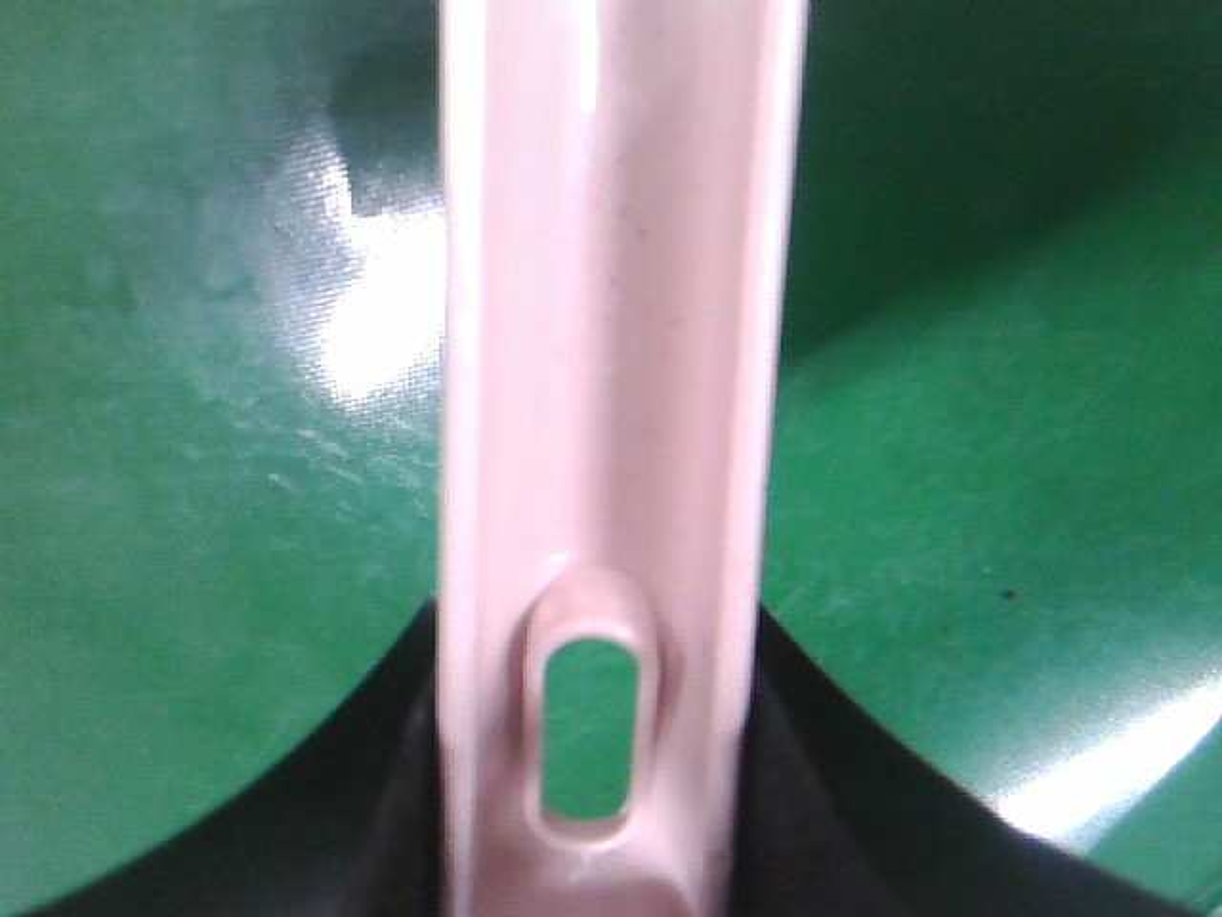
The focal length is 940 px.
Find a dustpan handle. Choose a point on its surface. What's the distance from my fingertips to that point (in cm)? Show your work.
Where the fingertips would meet: at (589, 655), depth ≈ 12.0 cm
Dustpan handle: at (617, 132), depth ≈ 10.6 cm
Forward = object depth − fingertip depth = 10.6 − 12.0 = -1.4 cm
Right of the fingertips ≈ 0.3 cm
Down from the fingertips ≈ -6.2 cm
Straight-line distance = √(forward² + right² + down²) = √((-1.4)² + 0.3² + (-6.2)²) = 6.4 cm
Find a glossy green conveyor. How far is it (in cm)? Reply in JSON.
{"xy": [995, 526], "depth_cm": 18.6}
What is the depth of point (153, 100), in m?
0.16
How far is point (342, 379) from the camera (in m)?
0.18
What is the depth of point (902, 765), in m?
0.08
